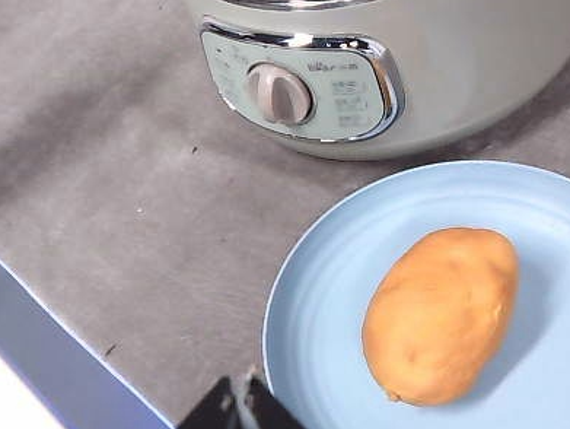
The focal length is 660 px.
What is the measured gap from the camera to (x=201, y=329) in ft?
1.29

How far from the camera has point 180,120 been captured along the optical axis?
501mm

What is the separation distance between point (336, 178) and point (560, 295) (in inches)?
5.97

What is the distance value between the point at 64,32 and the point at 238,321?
14.18 inches

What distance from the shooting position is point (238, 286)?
40.5 cm

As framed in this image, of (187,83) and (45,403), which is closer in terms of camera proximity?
(45,403)

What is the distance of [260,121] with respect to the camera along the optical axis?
1.292ft

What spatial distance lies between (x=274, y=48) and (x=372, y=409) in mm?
192

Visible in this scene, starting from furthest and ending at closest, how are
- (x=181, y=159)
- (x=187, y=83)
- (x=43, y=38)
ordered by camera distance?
(x=43, y=38) > (x=187, y=83) > (x=181, y=159)

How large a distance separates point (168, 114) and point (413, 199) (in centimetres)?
21.3

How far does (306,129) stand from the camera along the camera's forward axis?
0.38 m

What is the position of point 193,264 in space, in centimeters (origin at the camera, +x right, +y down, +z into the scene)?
(-6.0, 3.3, 42.3)

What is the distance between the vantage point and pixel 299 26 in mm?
334

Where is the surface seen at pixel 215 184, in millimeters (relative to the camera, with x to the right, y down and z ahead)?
(-49, -21, 457)

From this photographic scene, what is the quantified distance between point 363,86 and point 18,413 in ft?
0.94

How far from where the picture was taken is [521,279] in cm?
35.6

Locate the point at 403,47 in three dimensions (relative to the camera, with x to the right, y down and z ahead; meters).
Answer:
(0.057, -0.081, 0.334)

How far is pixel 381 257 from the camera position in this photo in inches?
15.09

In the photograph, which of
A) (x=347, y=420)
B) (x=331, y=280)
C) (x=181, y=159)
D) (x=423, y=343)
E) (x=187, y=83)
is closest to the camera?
(x=423, y=343)

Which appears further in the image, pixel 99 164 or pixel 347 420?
pixel 99 164

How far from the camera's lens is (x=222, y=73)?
1.277 ft

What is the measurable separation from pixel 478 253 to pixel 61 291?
0.905 ft
